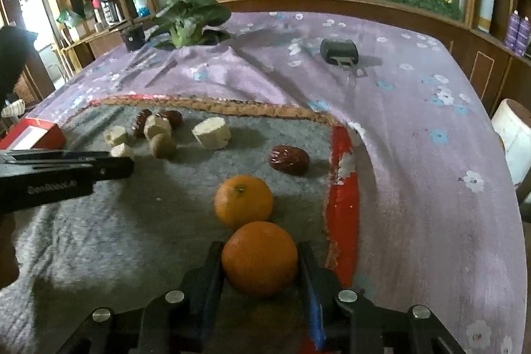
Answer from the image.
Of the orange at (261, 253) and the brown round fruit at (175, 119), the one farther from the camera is the brown round fruit.
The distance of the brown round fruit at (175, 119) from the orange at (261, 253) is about 0.175 m.
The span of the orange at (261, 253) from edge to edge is 0.033 m.
